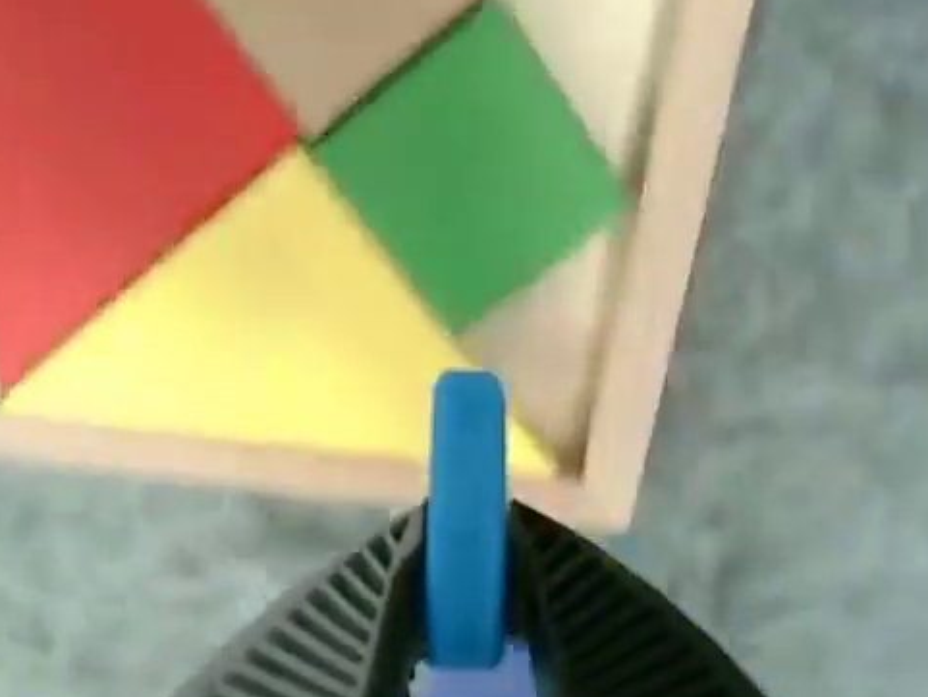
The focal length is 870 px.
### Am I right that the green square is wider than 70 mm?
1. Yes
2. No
2

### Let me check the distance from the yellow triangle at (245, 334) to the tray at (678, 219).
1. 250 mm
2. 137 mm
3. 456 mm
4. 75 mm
4

